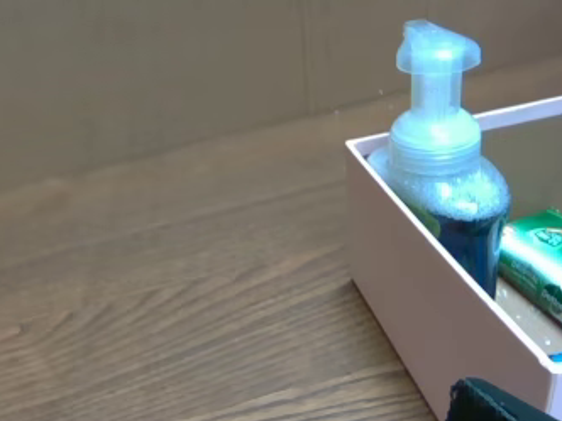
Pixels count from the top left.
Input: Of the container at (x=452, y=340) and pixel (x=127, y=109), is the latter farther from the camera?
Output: Yes.
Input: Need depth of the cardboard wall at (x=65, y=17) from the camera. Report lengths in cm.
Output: 50.4
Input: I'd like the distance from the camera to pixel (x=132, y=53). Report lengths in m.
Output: 0.543
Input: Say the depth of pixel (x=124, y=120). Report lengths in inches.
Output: 22.6
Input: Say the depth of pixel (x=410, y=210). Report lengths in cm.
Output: 29.0
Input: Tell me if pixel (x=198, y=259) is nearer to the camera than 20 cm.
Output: No.
